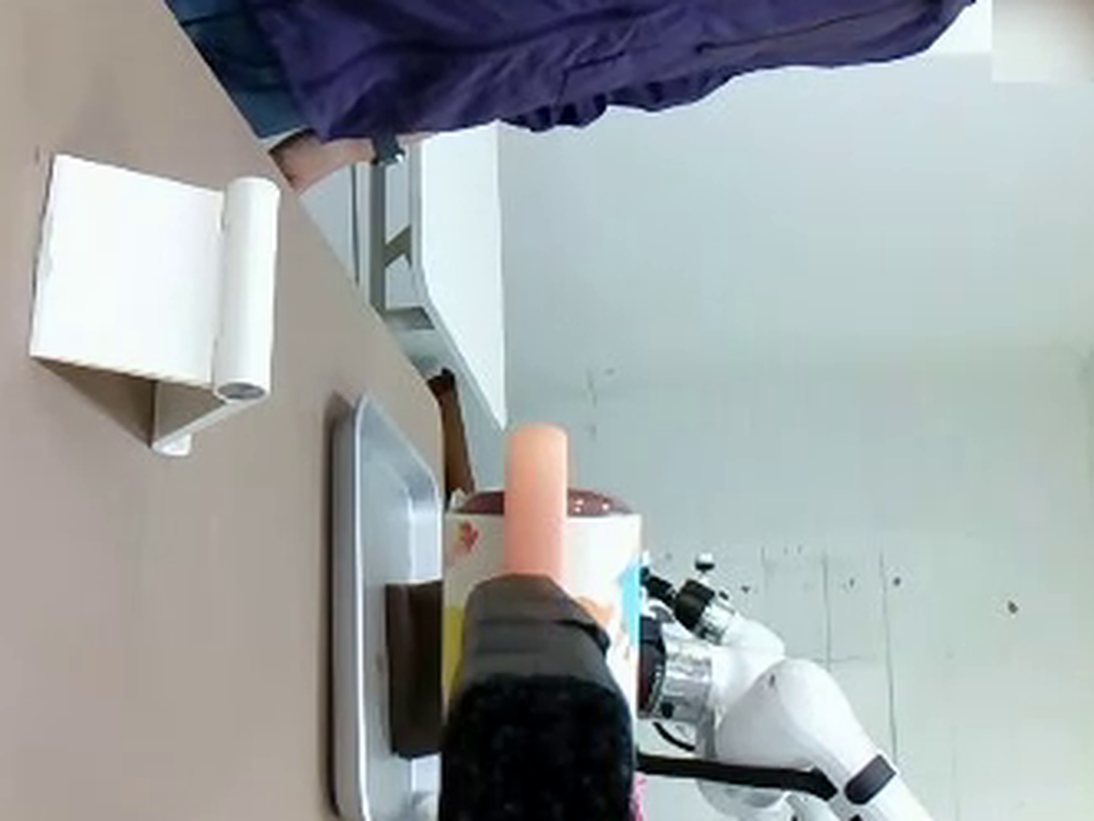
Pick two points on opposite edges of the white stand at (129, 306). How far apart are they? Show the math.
Actual size ≈ 10.9 cm
Endpoints: (34, 295), (273, 323)
Size in pixels = √((273 − 34)² + (323 − 295)²) = 241 px
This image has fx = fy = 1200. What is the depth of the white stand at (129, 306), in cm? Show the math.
Depth = focal length × actual size ÷ size in pixels = 1200 × 10.9 ÷ 241 = 54.3 cm
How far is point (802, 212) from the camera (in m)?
3.205
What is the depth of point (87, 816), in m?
0.514
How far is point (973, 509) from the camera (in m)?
3.726
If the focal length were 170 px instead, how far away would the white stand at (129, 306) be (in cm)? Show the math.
Depth = focal length × actual size ÷ size in pixels = 170 × 10.9 ÷ 241 = 7.7 cm
